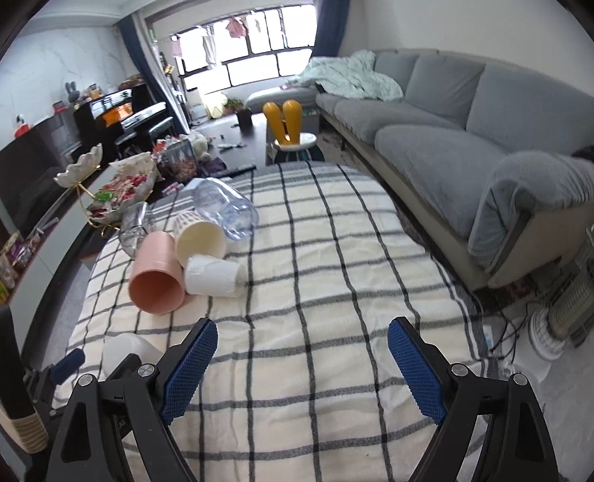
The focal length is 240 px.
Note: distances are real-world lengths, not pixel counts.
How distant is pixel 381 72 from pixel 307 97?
2.509ft

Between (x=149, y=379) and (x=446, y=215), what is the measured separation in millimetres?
725

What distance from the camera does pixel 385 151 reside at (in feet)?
3.025

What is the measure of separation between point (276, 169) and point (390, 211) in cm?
26.5

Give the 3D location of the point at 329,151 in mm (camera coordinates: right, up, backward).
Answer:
(245, 690, -1759)

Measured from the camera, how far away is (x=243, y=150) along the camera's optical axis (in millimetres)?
913

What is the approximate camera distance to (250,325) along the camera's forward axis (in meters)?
0.243

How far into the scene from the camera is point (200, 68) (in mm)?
3349

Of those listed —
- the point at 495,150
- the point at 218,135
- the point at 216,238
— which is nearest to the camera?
the point at 216,238

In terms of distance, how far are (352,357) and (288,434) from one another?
0.306 ft

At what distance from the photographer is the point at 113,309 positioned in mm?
276

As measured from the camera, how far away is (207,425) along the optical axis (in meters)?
0.162

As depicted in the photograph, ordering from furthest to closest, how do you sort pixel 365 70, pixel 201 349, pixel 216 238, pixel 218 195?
pixel 365 70, pixel 218 195, pixel 216 238, pixel 201 349

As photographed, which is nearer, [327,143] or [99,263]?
[99,263]

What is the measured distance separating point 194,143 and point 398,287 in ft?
3.097

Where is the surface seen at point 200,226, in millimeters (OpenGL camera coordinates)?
(-121, 19, -285)

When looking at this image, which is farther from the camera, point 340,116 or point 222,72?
point 222,72

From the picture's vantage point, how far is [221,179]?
2.365 ft

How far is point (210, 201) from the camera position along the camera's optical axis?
13.39 inches

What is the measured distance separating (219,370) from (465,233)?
0.641 m

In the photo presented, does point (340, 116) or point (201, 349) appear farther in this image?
point (340, 116)

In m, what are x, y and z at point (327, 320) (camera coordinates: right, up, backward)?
(0.031, -0.081, -0.235)

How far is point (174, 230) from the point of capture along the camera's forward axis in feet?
1.008
